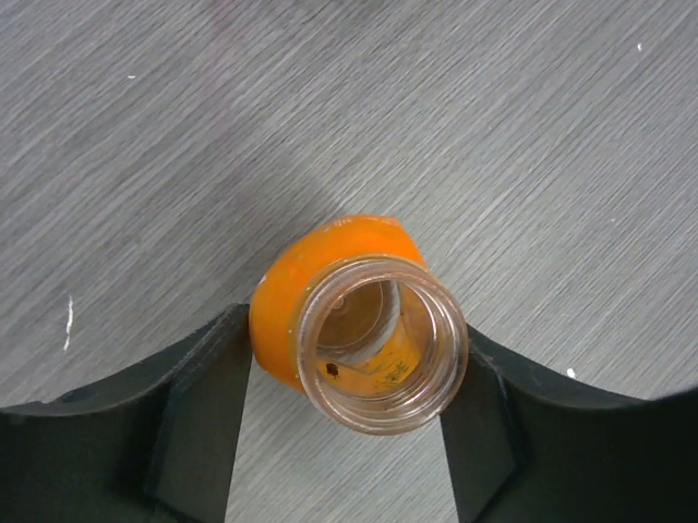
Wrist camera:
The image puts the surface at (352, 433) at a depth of 7.9 inches.
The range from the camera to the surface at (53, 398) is 7.3 inches.
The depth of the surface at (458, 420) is 4.4 inches.
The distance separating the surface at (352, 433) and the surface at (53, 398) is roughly 5.2 inches.
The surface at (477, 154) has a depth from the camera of 8.2 inches.
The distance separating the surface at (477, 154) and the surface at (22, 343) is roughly 8.8 inches.
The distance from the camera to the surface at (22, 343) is 7.2 inches.
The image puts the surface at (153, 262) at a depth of 7.5 inches.
